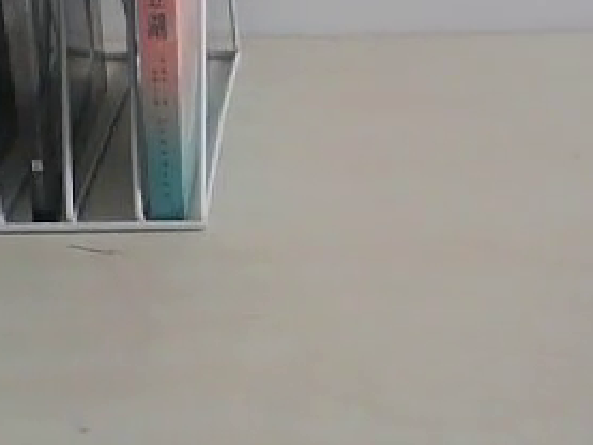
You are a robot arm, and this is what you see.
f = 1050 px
What depth does the camera see the spot at pixel (x=564, y=204) at?

49.2 centimeters

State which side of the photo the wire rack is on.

The left side

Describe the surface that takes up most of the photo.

A plain, pale beige surface

Can you estimate how far the spot at pixel (x=191, y=43) is from the spot at pixel (x=564, y=204)?

18.6 centimeters

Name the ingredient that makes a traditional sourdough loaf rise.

Sourdough starter (wild yeast)

Can you tell if the rack at pixel (x=22, y=219) is more than 30 centimeters away from the camera? (Y/N)

Y

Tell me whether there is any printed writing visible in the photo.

Yes, there is dark printed writing on a colourful spine.

